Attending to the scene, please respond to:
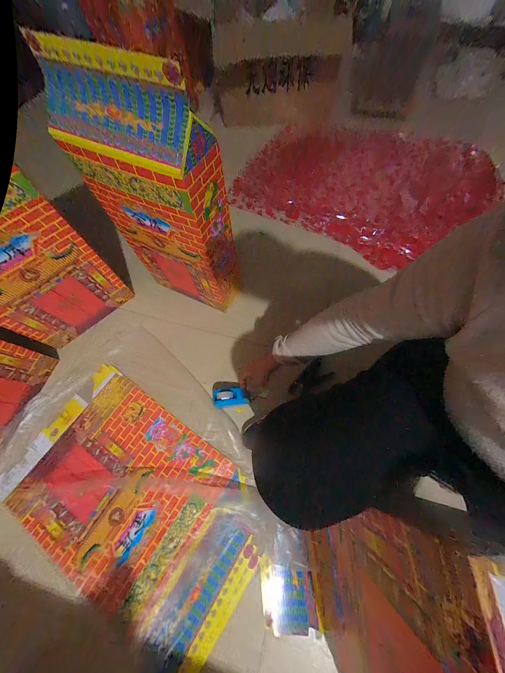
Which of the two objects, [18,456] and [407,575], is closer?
[407,575]

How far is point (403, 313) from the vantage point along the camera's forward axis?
289mm

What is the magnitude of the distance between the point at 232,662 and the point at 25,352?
0.945m

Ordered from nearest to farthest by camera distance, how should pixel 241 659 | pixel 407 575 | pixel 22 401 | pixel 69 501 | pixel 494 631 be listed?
pixel 494 631 < pixel 407 575 < pixel 241 659 < pixel 69 501 < pixel 22 401

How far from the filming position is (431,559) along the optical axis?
0.667 ft

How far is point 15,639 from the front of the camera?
2.035 ft

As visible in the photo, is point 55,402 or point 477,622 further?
point 55,402

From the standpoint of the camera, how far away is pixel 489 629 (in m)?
0.160

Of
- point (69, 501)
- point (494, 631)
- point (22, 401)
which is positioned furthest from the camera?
point (22, 401)

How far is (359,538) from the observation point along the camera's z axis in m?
0.335

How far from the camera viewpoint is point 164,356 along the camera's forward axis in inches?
31.29

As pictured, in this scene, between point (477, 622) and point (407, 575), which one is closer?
point (477, 622)

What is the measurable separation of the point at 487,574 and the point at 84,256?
910mm

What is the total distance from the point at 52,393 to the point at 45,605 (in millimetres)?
624

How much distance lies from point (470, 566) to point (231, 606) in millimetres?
631

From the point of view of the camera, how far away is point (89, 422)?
71.5 centimetres

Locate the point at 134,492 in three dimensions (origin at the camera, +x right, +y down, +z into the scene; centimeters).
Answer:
(-32.6, 43.0, 63.5)

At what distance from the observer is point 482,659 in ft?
0.528

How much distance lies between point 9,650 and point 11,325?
2.821ft

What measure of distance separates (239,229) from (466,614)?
108.5 centimetres

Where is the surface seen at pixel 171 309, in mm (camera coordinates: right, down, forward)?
(-306, -103, 869)

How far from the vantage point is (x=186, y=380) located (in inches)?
29.96

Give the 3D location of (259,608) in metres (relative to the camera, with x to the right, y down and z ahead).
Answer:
(0.017, 0.640, 0.542)
